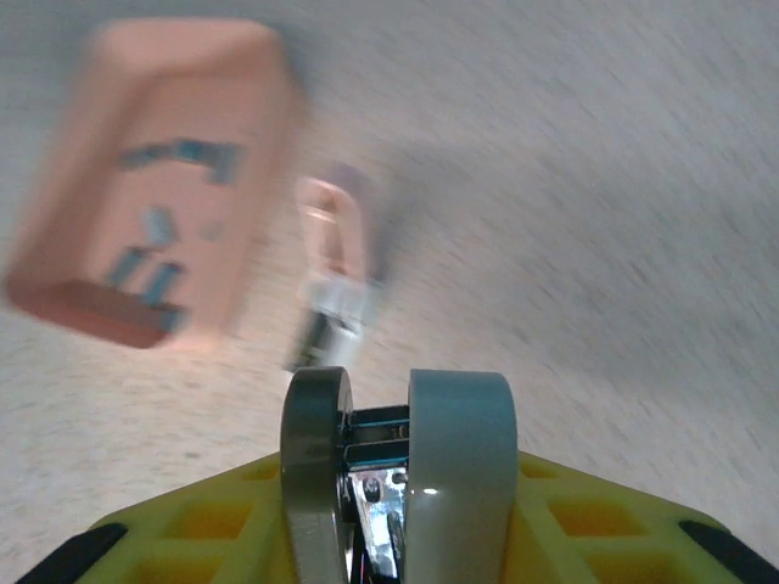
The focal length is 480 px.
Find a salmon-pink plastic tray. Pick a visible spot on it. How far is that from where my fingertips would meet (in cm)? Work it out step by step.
Where the fingertips would meet: at (398, 473), depth: about 9.3 cm
Salmon-pink plastic tray: at (161, 183), depth: about 29.7 cm
Ahead = object depth - fingertip depth = 29.7 - 9.3 = 20.4 cm
Right of the fingertips: about -14.6 cm
Down from the fingertips: about -10.6 cm
Distance = sqrt(ahead^2 + right^2 + down^2) = sqrt(20.4^2 + (-14.6)^2 + (-10.6)^2) = 27.2 cm
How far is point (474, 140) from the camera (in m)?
0.249
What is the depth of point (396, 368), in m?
0.233
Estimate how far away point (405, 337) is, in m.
0.235
